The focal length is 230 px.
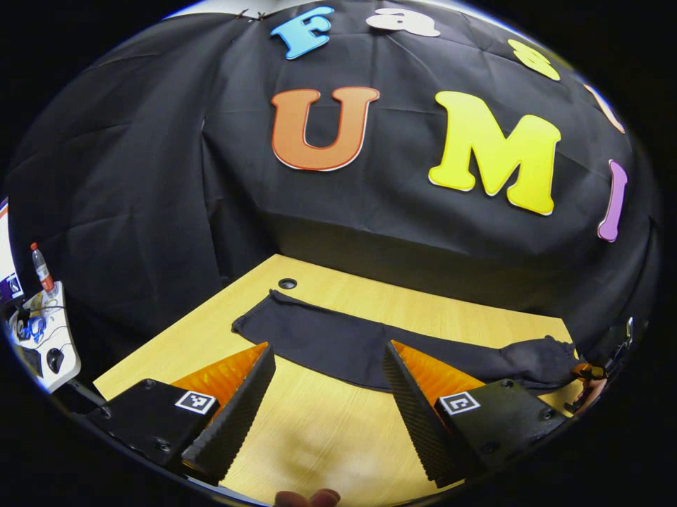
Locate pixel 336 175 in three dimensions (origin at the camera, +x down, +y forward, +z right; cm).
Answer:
(-22.9, 55.3, -0.6)

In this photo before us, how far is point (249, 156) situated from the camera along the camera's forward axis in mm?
606

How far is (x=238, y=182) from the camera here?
657 millimetres

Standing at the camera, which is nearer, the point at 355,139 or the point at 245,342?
the point at 245,342

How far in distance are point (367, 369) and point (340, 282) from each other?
0.341 meters

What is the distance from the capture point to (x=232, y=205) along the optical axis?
72.4 cm

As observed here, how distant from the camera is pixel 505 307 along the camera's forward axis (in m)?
0.552

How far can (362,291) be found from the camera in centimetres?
63.5

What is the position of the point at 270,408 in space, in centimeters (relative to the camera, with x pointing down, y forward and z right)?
(28.2, 26.8, -10.9)

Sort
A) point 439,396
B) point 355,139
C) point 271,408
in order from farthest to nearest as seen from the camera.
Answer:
point 355,139, point 271,408, point 439,396

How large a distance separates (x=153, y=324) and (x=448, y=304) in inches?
41.99

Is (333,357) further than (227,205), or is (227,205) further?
(227,205)

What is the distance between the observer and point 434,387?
0.085 meters

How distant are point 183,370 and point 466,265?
0.710 m

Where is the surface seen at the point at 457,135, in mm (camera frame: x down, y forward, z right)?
(-313, 404, 275)

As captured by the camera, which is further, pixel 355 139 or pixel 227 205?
pixel 227 205

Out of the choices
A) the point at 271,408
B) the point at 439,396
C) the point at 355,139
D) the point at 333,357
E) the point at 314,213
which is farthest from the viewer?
the point at 314,213

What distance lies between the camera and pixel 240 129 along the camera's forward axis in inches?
22.51

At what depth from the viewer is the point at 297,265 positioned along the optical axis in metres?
0.747

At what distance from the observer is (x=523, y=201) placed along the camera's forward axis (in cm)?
40.0

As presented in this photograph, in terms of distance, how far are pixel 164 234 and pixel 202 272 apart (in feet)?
0.762

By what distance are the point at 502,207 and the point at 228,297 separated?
2.443 feet

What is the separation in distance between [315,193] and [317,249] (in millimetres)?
199
